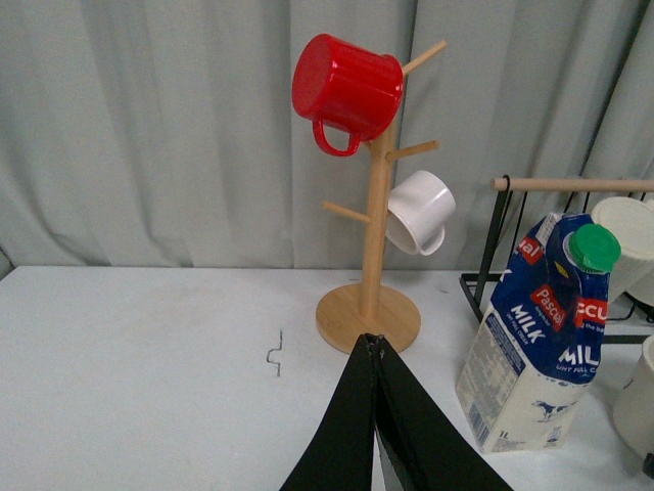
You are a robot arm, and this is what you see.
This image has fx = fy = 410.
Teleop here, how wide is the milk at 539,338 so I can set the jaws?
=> 9.7 cm
